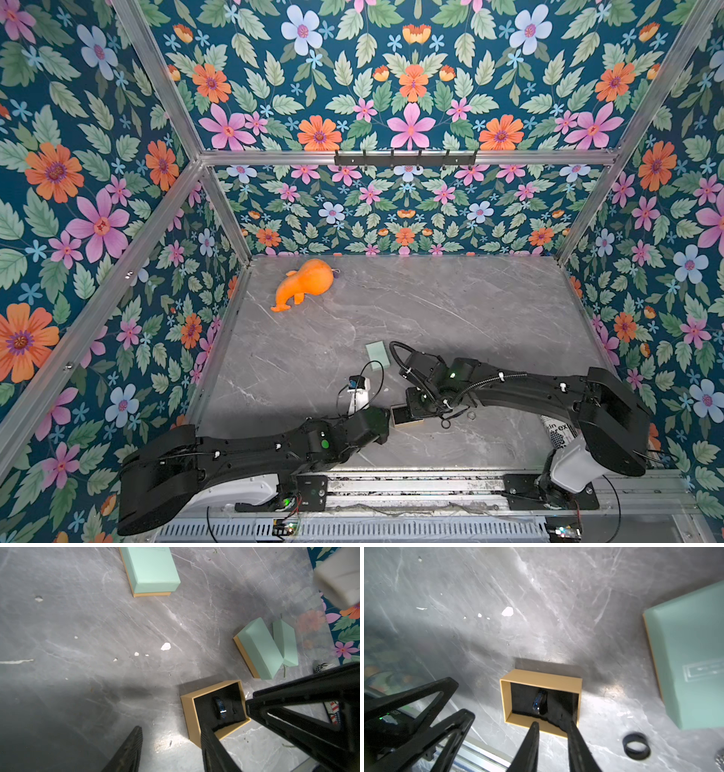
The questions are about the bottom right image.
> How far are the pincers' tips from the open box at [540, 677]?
46 mm.
